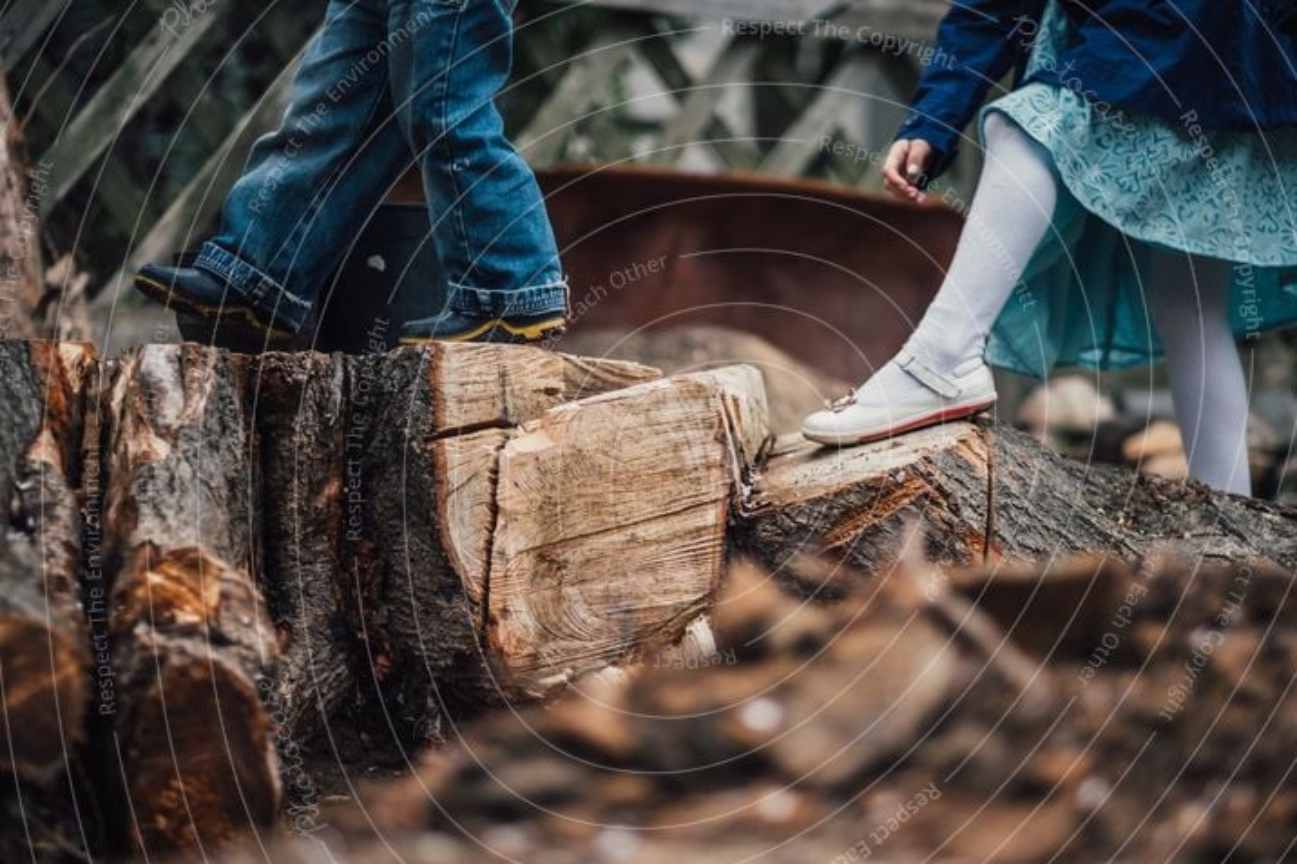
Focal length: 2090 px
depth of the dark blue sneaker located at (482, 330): 7 feet
